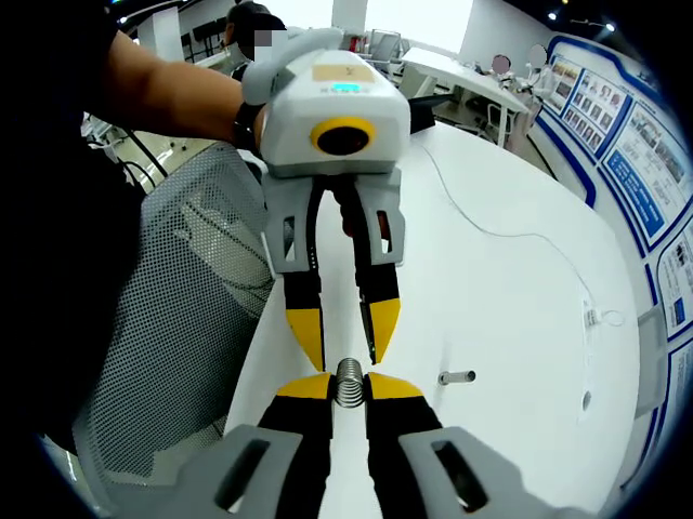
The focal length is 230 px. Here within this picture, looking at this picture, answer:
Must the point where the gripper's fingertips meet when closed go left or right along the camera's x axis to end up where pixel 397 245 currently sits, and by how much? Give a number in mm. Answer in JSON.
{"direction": "right", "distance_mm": 25}

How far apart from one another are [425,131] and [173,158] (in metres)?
2.503

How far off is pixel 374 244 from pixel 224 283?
0.683ft

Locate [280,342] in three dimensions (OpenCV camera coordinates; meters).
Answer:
(-0.077, 0.083, 0.238)

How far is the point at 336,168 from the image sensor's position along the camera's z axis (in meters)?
0.121

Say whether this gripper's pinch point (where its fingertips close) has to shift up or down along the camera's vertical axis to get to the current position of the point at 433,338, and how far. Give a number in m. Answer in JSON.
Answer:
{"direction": "down", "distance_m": 0.023}

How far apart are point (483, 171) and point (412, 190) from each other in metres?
0.233

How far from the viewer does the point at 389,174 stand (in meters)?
0.136

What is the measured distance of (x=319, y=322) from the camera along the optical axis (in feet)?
0.439

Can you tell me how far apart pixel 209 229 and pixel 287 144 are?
18.2 centimetres

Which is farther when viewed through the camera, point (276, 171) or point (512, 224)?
point (512, 224)

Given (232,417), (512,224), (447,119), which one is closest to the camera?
(232,417)

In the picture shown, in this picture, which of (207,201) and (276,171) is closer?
(276,171)

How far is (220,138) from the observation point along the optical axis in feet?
0.613

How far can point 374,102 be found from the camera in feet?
0.229

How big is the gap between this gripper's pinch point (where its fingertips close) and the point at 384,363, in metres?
0.123

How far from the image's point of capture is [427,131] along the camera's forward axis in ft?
1.618

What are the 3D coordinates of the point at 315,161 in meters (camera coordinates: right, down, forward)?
(-0.018, -0.055, 0.109)

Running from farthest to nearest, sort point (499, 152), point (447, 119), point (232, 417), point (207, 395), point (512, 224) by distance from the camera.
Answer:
point (447, 119)
point (499, 152)
point (512, 224)
point (207, 395)
point (232, 417)

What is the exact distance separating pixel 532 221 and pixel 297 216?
0.498 meters

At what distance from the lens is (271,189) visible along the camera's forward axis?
0.126m

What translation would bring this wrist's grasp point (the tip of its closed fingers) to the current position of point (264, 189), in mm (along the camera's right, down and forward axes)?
(-56, -109, 0)

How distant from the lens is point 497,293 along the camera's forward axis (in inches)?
11.29

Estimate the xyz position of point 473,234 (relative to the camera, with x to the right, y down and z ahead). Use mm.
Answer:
(203, -56, 336)

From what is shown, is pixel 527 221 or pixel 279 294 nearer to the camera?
pixel 279 294

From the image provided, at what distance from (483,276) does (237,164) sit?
0.354 meters

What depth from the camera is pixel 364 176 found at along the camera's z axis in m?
0.134
